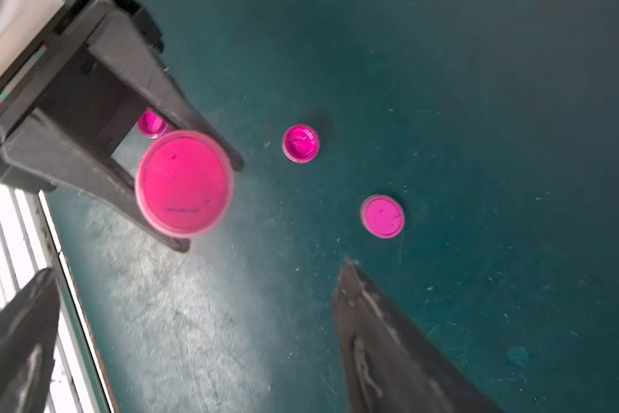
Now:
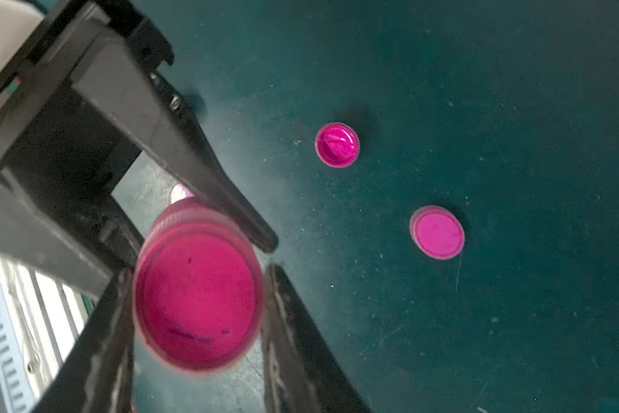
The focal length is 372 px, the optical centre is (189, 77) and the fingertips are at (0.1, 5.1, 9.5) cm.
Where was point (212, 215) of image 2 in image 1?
[194, 132]
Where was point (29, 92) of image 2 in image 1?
[54, 54]
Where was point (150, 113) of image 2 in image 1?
[148, 66]
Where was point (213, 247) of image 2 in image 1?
[194, 147]
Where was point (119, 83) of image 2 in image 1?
[125, 44]
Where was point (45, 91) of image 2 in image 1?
[68, 52]
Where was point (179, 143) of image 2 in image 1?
[169, 88]
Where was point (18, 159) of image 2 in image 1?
[46, 103]
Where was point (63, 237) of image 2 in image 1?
[83, 155]
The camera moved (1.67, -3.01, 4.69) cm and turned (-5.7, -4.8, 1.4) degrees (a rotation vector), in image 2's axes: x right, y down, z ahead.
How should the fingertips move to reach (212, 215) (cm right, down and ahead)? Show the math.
Same point in image 1: (194, 132)
Lens distortion: small
Corrected for the turn = (194, 132) rotated by (5.7, 4.8, -1.4) degrees = (226, 94)
Parallax in y = 94 - 215 = -121 px
Pixels from centre = 94 - 77 = 17 px
Depth = (focal length * move down - pixels from centre * move ahead) / parallax = (372 * (-3.01) - 17 * 4.69) / (-121) = (-1119.72 - 79.73) / (-121) = -1199.45 / (-121) = 9.9 cm
Right of the camera ~ 0.6 cm
Down from the camera ~ 3.4 cm
From the fingertips = (right, down, depth) - fingertips = (0.6, 3.4, 9.9) - (0.1, 5.1, 9.5) = (0.5, -1.7, 0.4) cm
If I closed now, would that point be between the fingertips? maybe
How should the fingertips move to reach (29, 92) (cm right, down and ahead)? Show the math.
Same point in image 1: (54, 54)
Lens distortion: small
Corrected for the turn = (54, 54) rotated by (5.7, 4.8, -1.4) degrees = (86, 20)
Parallax in y = 20 - 92 = -72 px
Pixels from centre = 20 - 77 = -57 px
Depth = (focal length * move down - pixels from centre * move ahead) / parallax = (372 * (-3.01) - (-57) * 4.69) / (-72) = (-1119.72 - (-267.33)) / (-72) = -852.39 / (-72) = 11.8 cm
Right of the camera = (x - centre x) * depth / focal length = (29 - 189) * 11.8 / 372 = -5.1 cm
Down from the camera = (y - centre y) * depth / focal length = (92 - 77) * 11.8 / 372 = 0.5 cm
From the fingertips = (right, down, depth) - fingertips = (-5.1, 0.5, 11.8) - (0.1, 5.1, 9.5) = (-5.2, -4.6, 2.3) cm
If I closed now, would that point be between the fingertips? no
